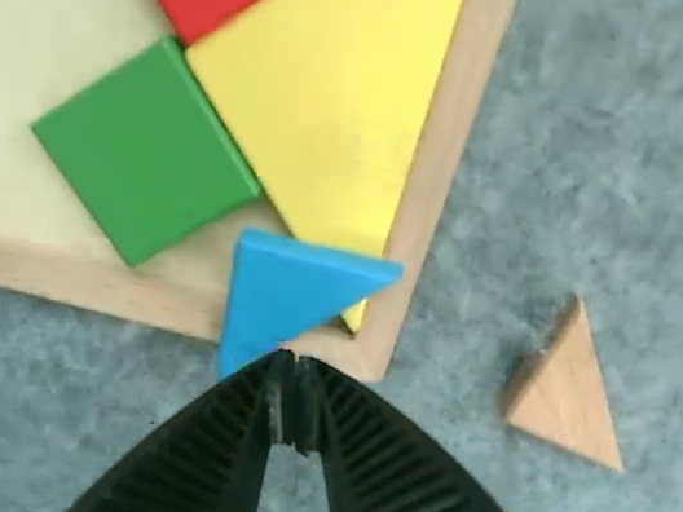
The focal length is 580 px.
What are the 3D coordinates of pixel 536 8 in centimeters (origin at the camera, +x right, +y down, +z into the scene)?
(3.9, -5.0, 11.8)

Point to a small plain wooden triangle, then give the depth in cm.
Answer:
[565,394], 13.8 cm

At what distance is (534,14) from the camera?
0.388 feet

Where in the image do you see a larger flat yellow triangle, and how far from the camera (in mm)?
(333, 78), 115 mm

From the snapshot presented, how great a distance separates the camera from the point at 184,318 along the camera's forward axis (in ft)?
0.437

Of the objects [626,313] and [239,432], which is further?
[626,313]

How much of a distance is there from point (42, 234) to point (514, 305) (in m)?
0.110

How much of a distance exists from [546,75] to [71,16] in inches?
3.81

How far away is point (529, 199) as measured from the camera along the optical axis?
0.430 feet

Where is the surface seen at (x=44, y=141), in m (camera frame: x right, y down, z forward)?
(-0.061, -0.023, 0.119)

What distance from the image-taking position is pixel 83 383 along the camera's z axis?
148 millimetres

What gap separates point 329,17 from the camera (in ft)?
0.365

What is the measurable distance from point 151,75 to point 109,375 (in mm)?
77

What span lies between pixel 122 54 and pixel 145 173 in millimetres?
24

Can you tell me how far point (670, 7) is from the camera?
117mm

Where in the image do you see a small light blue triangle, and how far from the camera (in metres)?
(286, 291), 0.123 metres

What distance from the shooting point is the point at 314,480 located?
0.514 feet

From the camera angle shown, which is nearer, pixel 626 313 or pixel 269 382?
pixel 269 382

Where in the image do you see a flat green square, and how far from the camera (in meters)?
(144, 149), 0.119 meters

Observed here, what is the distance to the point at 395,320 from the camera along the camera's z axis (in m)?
0.134

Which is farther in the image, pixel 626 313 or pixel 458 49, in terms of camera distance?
pixel 626 313
